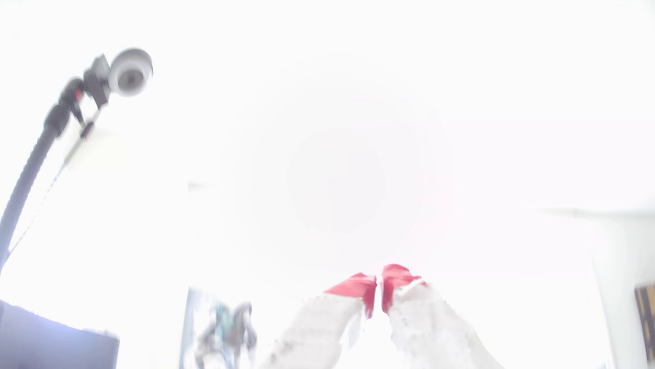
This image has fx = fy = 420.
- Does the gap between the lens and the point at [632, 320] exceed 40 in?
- yes
